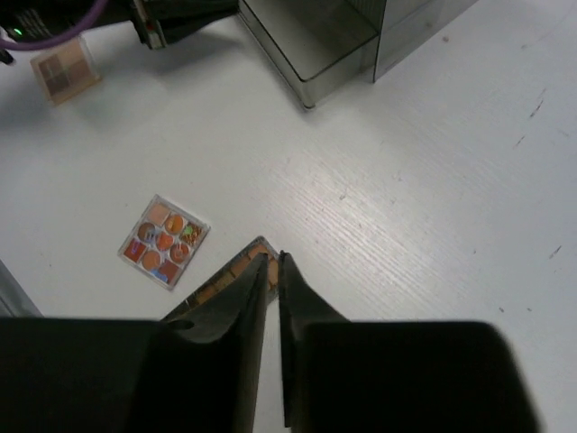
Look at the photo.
Operator: Find the long narrow palette. Give the pixel, then the depth in m.
Robot: (235, 263), 0.330 m
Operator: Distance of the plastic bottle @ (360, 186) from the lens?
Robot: Not in the image
Operator: What is the distance between the camera and the point at (345, 308)?
Robot: 0.311 m
Operator: Locate a brown palette and estimate the distance from the camera (m).
Robot: (66, 73), 0.407 m
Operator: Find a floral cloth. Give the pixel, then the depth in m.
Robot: Floral cloth not visible
